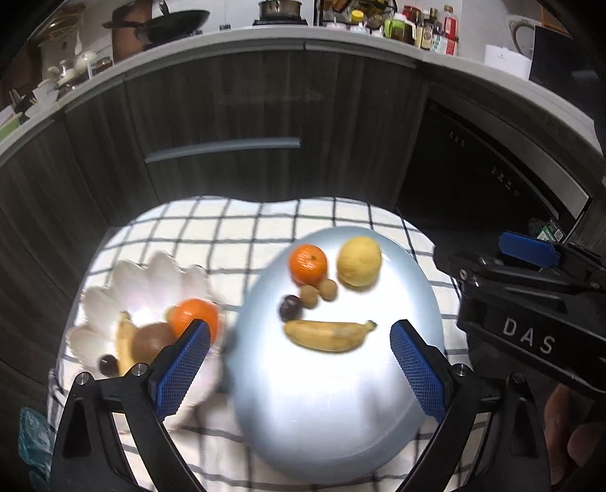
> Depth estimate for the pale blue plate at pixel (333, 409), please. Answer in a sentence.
Measured from the camera, the pale blue plate at pixel (333, 409) is 19.2 centimetres away.
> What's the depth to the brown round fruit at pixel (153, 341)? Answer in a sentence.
The z-distance from the camera to the brown round fruit at pixel (153, 341) is 17.5 centimetres.
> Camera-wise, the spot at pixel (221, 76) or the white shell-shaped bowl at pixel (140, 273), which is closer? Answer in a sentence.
Of the white shell-shaped bowl at pixel (140, 273) and the spot at pixel (221, 76), the one nearer the lens is the white shell-shaped bowl at pixel (140, 273).
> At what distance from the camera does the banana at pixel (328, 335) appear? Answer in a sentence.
The distance between the lens and the banana at pixel (328, 335) is 21.8 centimetres.
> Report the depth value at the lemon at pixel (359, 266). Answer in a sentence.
In camera coordinates, the lemon at pixel (359, 266) has a depth of 25.1 centimetres.
